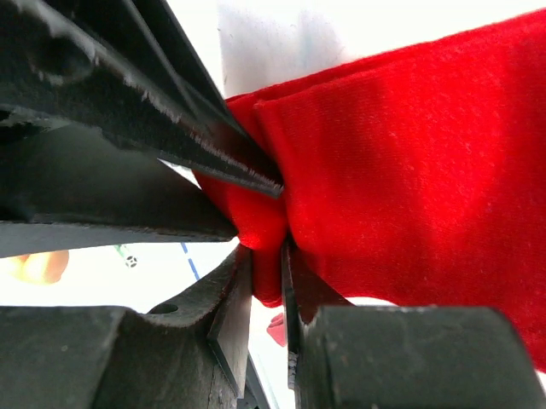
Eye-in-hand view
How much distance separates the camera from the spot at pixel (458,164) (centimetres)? Maybe 8.1 cm.
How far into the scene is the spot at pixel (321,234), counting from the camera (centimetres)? I'd estimate 12.5 cm.
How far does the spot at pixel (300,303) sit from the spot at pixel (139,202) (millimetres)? My estimate is 60 mm.
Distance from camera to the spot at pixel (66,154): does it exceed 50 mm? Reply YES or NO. YES
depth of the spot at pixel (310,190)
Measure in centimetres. Its depth is about 11.8 cm.
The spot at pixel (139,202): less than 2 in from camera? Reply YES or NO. NO
